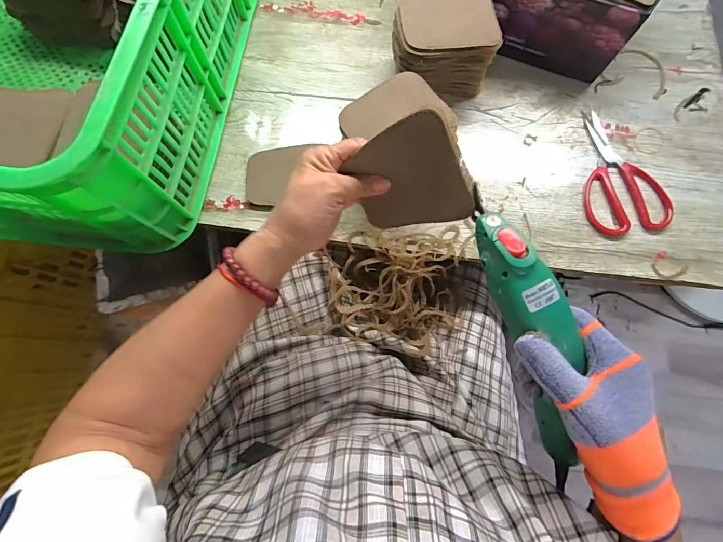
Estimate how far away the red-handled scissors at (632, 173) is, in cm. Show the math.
Edges: (581, 114), (673, 218)
Actual size across the line of sight: about 19.0 cm
Size in the image = sqrt((673 - 581)^2 + (218 - 114)^2) = 139 px
Focal length: about 370 px
Distance = focal length * actual size / size in the image = 370 * 19.0 / 139 = 50.6 cm
